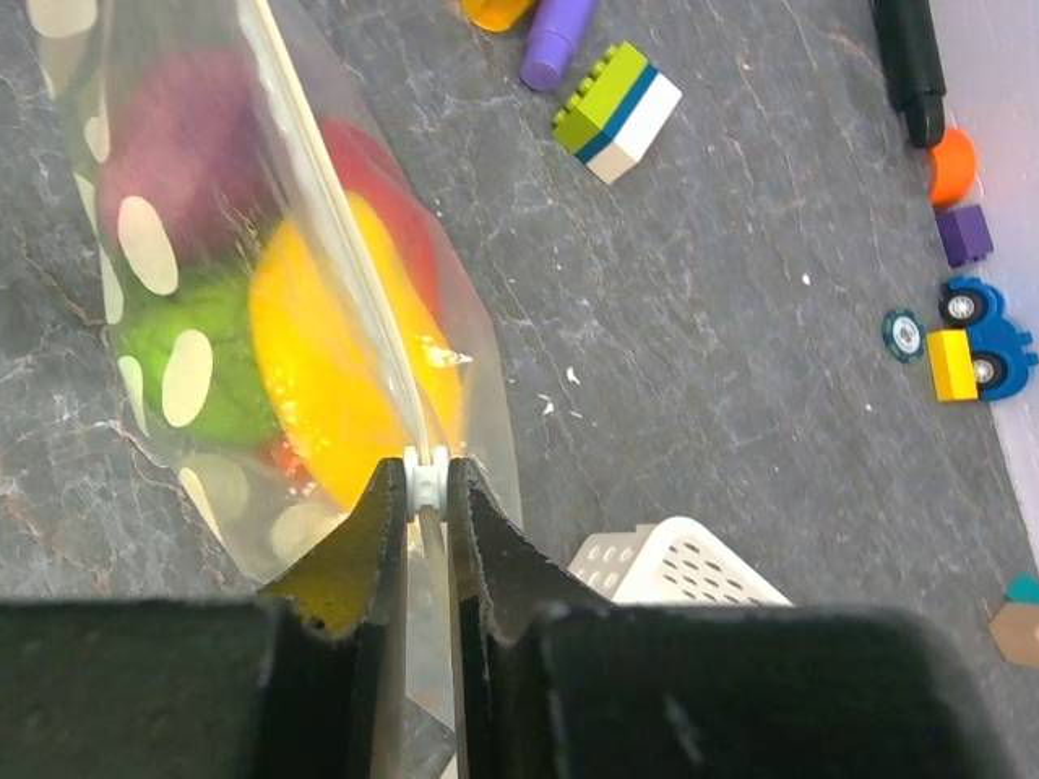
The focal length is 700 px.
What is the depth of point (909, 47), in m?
0.52
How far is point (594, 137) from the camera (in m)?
0.41
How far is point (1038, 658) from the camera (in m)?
0.46
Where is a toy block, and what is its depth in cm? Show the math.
Pixel: (1031, 633)
Opposite edges: (1028, 666), (1034, 606)
Apparent size = sqrt((1034 - 1028)**2 + (666 - 606)**2) = 60 px
Actual size ~ 4.0 cm
Depth = focal length * actual size / apparent size = 700 * 4.0 / 60 = 46.7 cm
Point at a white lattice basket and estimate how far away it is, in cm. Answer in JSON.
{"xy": [663, 563], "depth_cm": 33.1}
